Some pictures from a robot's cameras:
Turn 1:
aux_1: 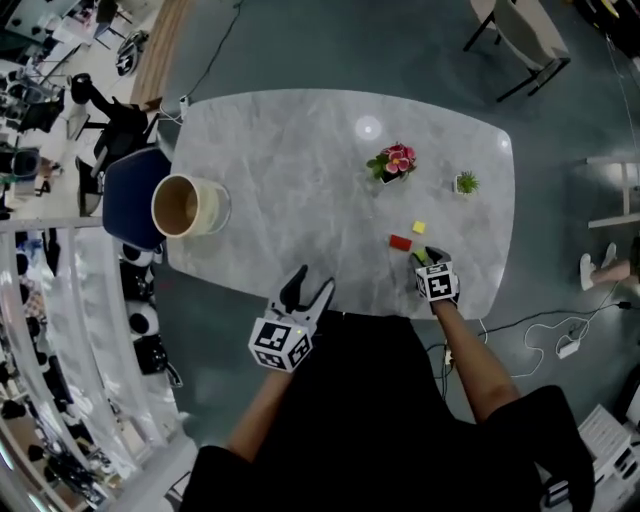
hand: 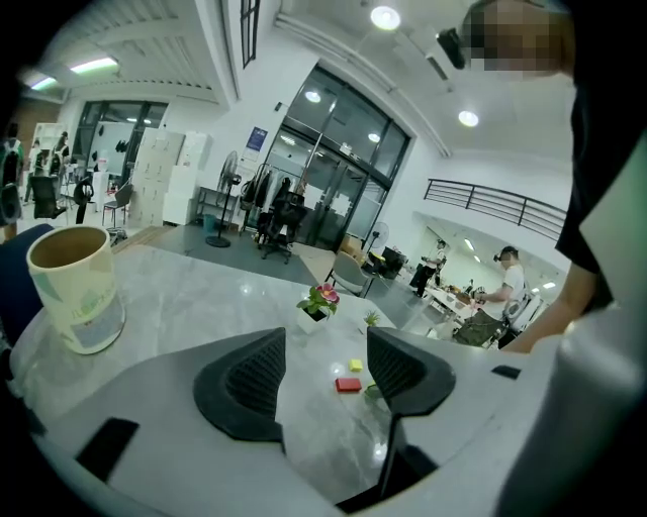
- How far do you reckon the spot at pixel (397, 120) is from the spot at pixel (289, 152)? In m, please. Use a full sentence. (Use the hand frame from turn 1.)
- Measured point to point, the spot at pixel (397, 120) and the spot at pixel (289, 152) are 3.45 m apart.
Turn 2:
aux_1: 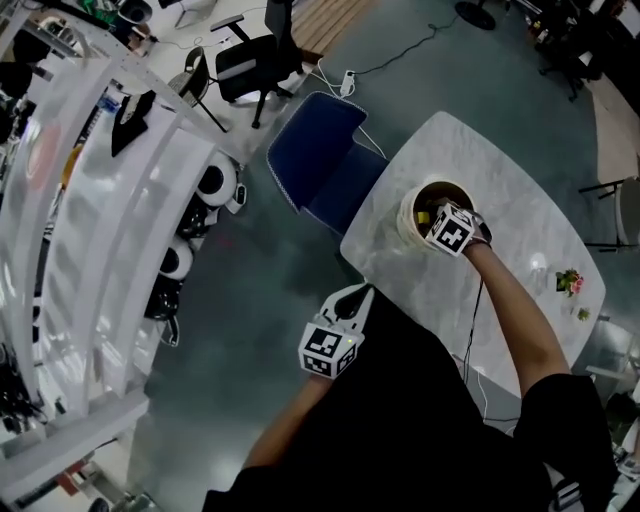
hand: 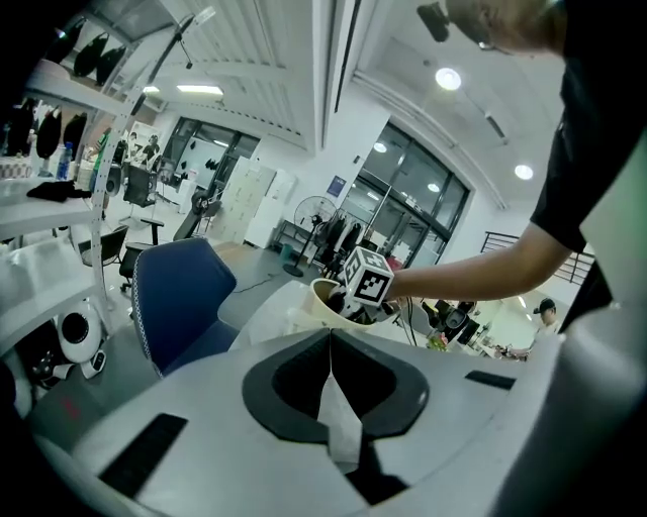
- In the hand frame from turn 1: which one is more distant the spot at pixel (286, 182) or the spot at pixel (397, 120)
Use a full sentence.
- From the camera's viewpoint, the farther of the spot at pixel (286, 182) and the spot at pixel (397, 120) is the spot at pixel (397, 120).
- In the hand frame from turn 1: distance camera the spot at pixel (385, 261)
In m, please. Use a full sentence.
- In camera coordinates, the spot at pixel (385, 261) has a depth of 4.14 m.
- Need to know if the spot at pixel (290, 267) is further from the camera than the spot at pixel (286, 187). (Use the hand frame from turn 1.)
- No
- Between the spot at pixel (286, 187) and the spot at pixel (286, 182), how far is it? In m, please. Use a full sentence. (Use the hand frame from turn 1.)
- A straight line from the spot at pixel (286, 182) to the spot at pixel (286, 187) would be 0.10 m long.
